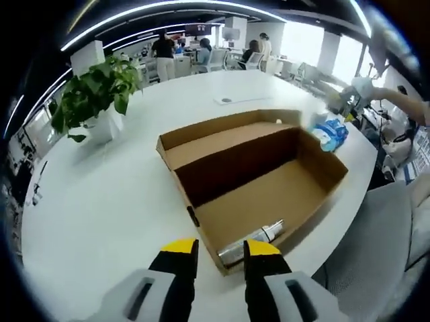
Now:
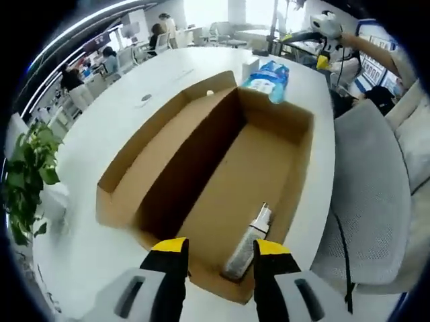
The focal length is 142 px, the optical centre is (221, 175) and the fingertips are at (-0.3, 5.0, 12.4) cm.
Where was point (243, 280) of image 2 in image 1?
[232, 267]
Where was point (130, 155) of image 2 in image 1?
[193, 134]
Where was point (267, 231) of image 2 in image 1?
[272, 240]
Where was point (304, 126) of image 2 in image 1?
[337, 177]
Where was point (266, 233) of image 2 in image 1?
[270, 240]
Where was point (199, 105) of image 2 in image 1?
[266, 126]
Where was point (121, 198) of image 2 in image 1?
[173, 156]
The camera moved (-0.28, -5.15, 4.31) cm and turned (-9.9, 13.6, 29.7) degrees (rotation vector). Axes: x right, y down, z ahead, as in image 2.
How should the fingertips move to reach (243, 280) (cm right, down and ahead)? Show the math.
Match in image 1: (232, 267)
Lens distortion: too large to triangulate
Depth ≈ 15.1 cm
Right of the camera ≈ 2.9 cm
Down from the camera ≈ 14.2 cm
From the fingertips = (right, down, depth) − fingertips = (2.9, 14.2, 15.1) − (-0.3, 5.0, 12.4) = (3.2, 9.2, 2.7) cm
Between the fingers? no
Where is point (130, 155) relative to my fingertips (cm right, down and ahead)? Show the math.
Match in image 1: (193, 134)
Lens distortion: too large to triangulate
Depth ≈ 24.8 cm
Right of the camera ≈ -18.9 cm
Down from the camera ≈ -4.1 cm
From the fingertips = (right, down, depth) − fingertips = (-18.9, -4.1, 24.8) − (-0.3, 5.0, 12.4) = (-18.6, -9.1, 12.4) cm
Between the fingers? no
